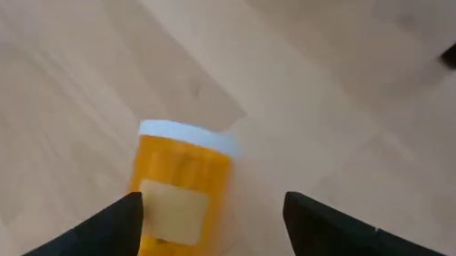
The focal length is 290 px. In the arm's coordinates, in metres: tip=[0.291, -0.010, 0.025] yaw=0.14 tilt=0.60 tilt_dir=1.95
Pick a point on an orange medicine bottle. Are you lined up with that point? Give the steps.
Orange medicine bottle: at (179, 210)
Where the gripper would land if lowered straight down: (215, 204)
Error right in the image ~ -0.013 m
Error up in the image ~ -0.002 m
Image right, in the arm's axes = (cos(yaw), sin(yaw)) = (cos(0.14), sin(0.14)) = (0.990, 0.140)
Image up, in the arm's axes = (-sin(yaw), cos(yaw)) = (-0.140, 0.990)
Move = error right * image right + error up * image up = -0.013 * (0.990, 0.140) + (-0.002) * (-0.140, 0.990) = (-0.013, -0.004) m
New position = tip + move = (0.291, -0.010) + (-0.013, -0.004) = (0.278, -0.014) m
Length of the move = sqrt((-0.013)**2 + (-0.004)**2) = 0.014 m
Lined up (within 0.02 m)? 0.014 < 0.02, so yes
